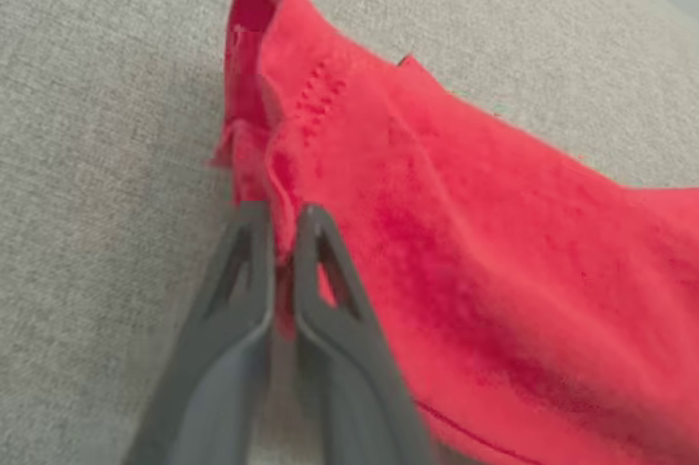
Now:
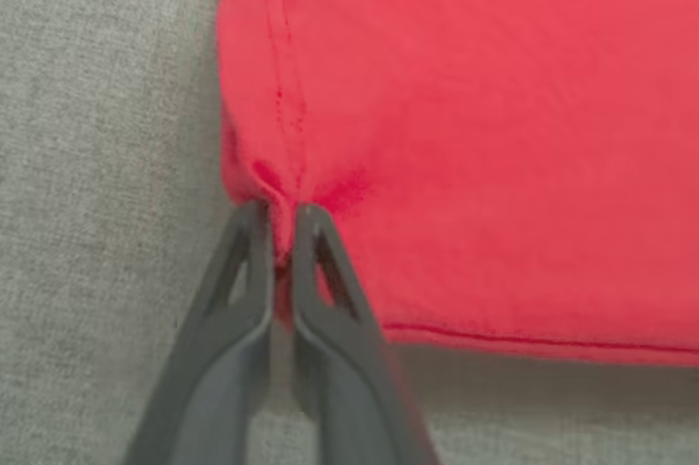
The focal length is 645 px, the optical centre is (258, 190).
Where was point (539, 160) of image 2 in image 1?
hidden
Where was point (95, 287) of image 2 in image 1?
out of view
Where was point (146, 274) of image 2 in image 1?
out of view
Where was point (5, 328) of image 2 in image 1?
out of view
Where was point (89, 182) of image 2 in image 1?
out of view
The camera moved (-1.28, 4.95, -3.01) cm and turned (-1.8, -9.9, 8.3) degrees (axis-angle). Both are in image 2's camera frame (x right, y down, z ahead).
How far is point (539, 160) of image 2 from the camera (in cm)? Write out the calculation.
Same point in image 1: hidden, so can't triangulate
Estimated depth ≈ 18.6 cm
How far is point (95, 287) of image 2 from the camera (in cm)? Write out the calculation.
Same point in image 1: out of view, so can't triangulate
Estimated depth ≈ 14.5 cm
